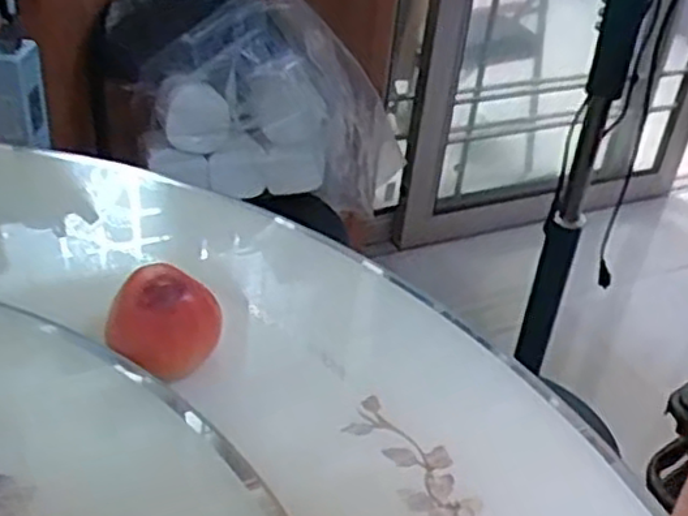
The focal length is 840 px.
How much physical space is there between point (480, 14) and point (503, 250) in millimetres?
618

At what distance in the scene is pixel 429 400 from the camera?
2.000 meters

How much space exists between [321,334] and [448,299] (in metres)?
0.458

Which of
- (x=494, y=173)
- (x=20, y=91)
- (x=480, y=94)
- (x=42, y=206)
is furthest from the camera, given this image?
(x=494, y=173)

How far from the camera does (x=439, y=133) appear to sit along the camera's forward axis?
2.018 metres

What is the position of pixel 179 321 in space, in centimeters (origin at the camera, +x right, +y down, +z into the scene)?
(-11.1, 4.2, 56.1)

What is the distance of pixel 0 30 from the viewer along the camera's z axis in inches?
41.36

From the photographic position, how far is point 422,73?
1.897 m

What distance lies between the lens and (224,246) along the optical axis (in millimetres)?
1664

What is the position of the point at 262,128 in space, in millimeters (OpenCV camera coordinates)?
(-127, -202, 1303)

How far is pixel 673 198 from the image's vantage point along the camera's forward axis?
2.386m

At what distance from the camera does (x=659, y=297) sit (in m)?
2.167

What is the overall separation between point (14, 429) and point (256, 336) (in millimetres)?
1331

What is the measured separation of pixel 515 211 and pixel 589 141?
39.14 inches

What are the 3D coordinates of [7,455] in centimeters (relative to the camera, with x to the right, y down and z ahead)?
(-19.2, 11.3, 47.4)

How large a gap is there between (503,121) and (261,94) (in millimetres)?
957

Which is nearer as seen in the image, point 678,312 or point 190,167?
point 190,167

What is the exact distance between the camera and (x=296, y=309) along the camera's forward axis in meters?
1.824

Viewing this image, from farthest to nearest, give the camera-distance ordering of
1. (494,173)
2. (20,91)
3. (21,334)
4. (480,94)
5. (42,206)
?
(494,173) > (480,94) > (42,206) > (20,91) > (21,334)

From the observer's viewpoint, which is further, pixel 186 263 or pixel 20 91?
pixel 186 263

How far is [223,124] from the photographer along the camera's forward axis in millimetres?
1280

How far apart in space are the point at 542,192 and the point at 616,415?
0.615 m

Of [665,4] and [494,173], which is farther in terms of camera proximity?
[494,173]
